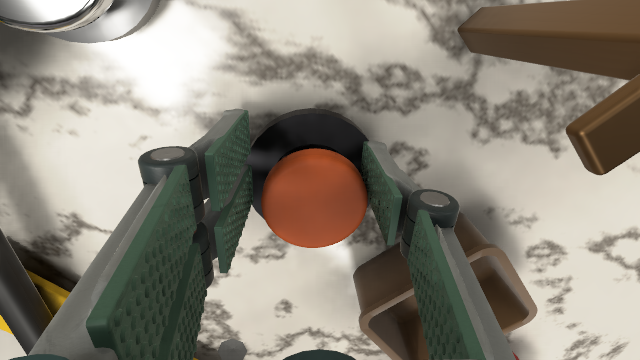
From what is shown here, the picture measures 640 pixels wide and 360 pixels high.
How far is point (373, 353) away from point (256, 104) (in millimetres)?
260

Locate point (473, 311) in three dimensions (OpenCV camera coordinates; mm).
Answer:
(39, 33, 79)

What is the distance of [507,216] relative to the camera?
245mm

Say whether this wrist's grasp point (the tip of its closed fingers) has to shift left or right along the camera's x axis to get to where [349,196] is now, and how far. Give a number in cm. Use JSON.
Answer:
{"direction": "right", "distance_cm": 2.3}

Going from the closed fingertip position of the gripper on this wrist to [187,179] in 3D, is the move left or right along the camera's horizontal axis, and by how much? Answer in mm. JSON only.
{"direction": "left", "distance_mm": 38}

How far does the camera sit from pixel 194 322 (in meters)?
0.11

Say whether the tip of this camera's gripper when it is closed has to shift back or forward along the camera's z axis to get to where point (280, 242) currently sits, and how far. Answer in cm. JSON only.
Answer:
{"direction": "forward", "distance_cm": 6.5}

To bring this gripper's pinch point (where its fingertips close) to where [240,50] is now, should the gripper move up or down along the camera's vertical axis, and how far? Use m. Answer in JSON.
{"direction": "up", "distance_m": 0.071}

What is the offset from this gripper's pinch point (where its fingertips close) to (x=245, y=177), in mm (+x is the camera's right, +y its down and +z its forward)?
(-35, 1, 5)

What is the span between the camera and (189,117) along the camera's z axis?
0.634ft

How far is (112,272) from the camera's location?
6.3 centimetres

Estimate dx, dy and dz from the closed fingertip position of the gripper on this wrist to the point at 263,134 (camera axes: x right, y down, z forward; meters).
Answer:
(-0.026, -0.025, 0.013)

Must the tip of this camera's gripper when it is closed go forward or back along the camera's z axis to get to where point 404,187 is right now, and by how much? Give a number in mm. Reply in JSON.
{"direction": "back", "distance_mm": 34}

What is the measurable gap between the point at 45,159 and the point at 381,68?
8.50 inches

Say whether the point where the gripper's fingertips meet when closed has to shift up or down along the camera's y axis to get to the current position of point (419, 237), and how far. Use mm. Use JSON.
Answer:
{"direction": "down", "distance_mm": 24}

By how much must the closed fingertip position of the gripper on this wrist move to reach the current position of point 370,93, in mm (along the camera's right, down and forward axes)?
(38, -51, 19)

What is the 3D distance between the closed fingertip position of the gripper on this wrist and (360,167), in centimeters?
4.2

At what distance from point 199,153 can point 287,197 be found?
0.06 metres

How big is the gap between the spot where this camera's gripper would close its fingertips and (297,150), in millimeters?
21

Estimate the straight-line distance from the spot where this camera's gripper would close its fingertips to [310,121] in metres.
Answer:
0.03
